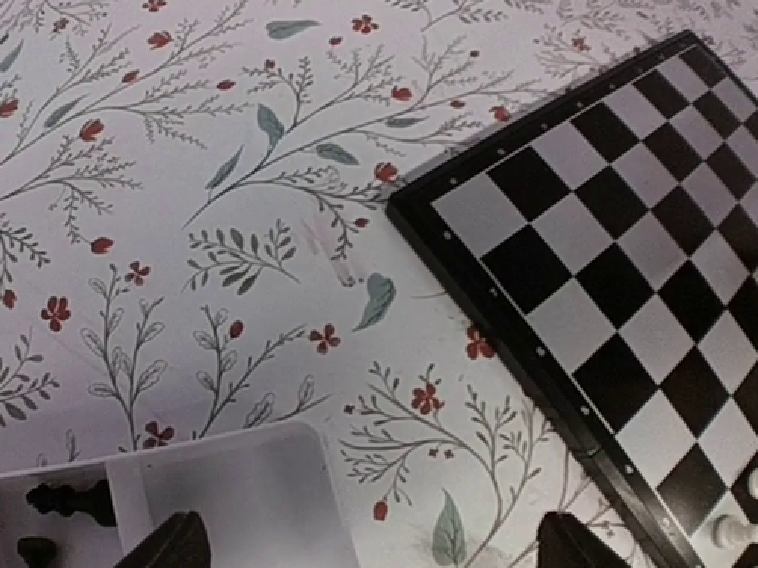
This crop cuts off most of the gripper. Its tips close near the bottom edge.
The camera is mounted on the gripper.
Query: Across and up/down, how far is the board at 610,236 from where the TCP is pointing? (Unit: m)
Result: Right by 0.113 meters, up by 0.009 meters.
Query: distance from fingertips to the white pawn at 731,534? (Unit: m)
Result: 0.189 meters.
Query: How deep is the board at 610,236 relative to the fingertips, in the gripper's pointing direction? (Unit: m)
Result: 0.152 meters.
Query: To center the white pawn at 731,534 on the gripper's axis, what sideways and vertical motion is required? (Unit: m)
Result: Right by 0.161 meters, down by 0.089 meters.
